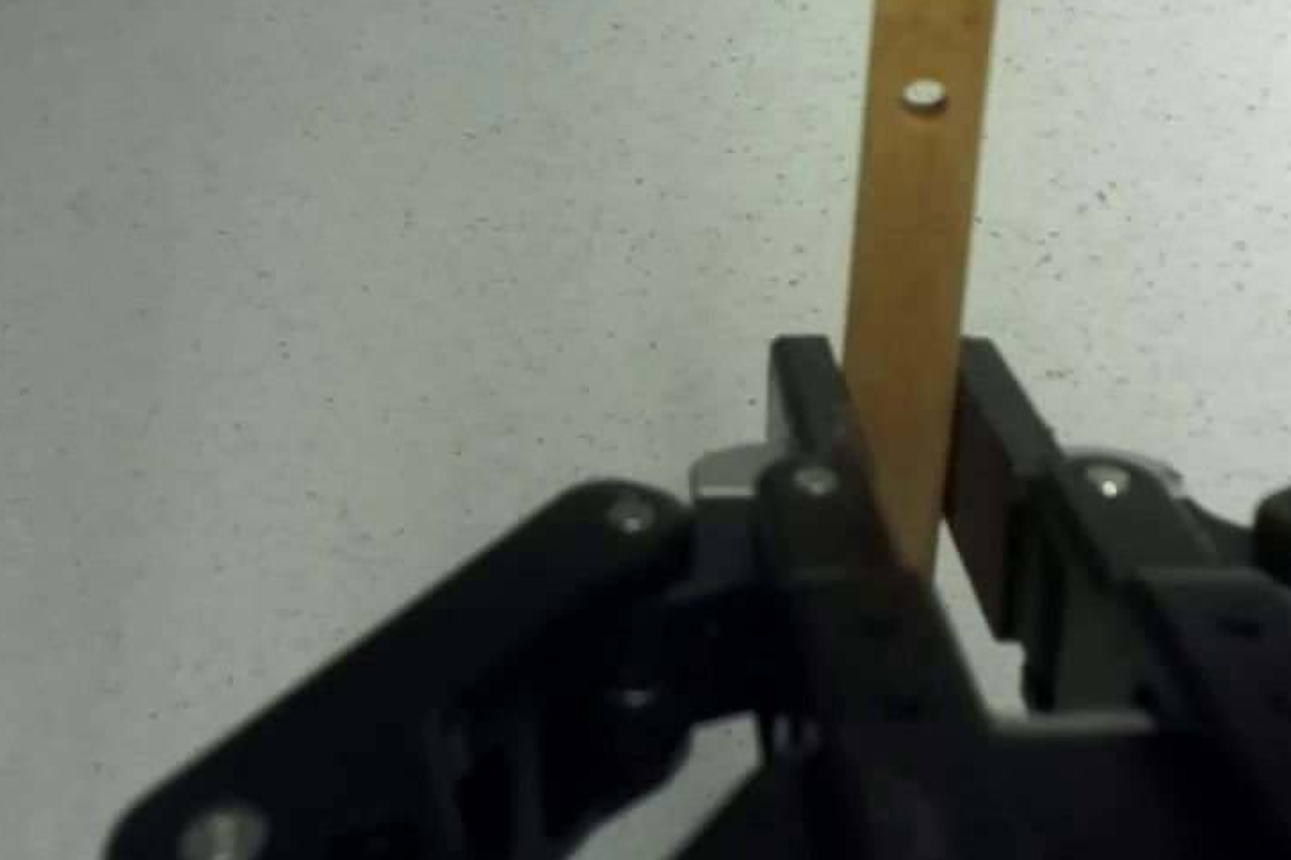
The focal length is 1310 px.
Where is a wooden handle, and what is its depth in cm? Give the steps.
Position in the image: (928, 27)
Endpoints: (852, 253), (966, 265)
Size in pixels = sqrt((966 - 852)^2 + (265 - 253)^2) = 115 px
True size: about 1.3 cm
Depth = focal length * true size / size in pixels = 1310 * 1.3 / 115 = 14.8 cm
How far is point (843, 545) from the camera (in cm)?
11.7
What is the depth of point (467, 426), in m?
0.401
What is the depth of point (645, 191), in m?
0.403
